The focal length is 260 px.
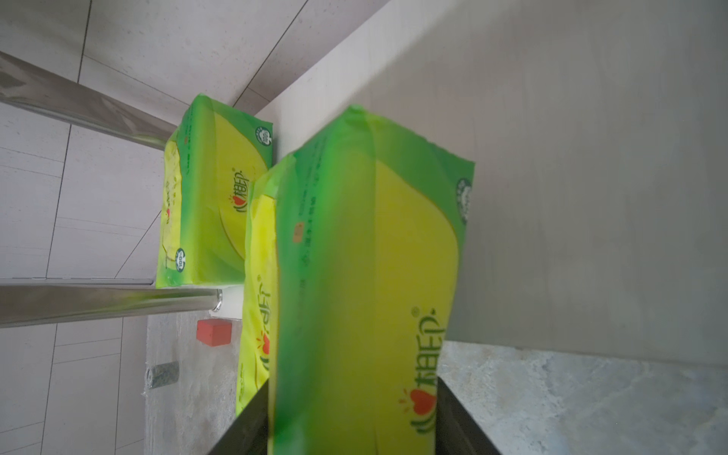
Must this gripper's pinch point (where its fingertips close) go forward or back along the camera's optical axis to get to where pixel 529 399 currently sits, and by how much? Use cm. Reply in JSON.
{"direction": "forward", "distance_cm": 5.8}

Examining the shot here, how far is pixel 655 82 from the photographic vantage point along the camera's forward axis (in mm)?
88

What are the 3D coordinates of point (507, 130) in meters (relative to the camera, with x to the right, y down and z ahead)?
(0.071, -0.047, 0.116)

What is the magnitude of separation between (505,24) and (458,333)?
13.9 cm

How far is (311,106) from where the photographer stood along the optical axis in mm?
212

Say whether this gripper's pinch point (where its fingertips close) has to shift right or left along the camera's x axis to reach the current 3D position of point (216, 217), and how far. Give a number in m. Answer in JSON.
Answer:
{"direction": "left", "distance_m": 0.101}

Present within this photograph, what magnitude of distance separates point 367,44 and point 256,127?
10.9 centimetres

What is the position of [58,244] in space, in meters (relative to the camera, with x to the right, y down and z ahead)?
(-0.583, 0.006, 0.505)

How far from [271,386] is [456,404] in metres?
0.054

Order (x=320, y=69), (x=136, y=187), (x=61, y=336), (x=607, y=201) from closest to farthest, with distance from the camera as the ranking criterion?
1. (x=607, y=201)
2. (x=320, y=69)
3. (x=136, y=187)
4. (x=61, y=336)

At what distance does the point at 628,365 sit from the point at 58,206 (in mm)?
682

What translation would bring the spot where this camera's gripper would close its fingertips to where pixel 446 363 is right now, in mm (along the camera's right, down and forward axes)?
(68, 34, 92)

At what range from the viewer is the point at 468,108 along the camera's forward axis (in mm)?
128

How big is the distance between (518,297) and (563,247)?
2.5cm

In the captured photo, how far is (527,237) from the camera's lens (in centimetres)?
10.8

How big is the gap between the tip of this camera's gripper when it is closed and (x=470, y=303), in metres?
0.065

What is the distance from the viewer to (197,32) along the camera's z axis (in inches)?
9.15

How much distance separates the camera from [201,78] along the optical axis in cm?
27.1

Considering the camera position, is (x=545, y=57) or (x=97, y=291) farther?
(x=97, y=291)

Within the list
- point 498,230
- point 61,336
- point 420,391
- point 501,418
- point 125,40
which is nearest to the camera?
point 420,391

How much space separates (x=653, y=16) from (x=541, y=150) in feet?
0.162

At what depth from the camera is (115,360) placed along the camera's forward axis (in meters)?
0.691

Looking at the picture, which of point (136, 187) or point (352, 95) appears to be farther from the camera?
point (136, 187)

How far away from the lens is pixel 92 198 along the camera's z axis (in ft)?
1.340

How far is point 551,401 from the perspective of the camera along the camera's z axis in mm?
147

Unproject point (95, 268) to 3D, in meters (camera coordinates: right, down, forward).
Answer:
(-0.645, 0.065, 0.640)

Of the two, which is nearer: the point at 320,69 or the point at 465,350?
the point at 465,350
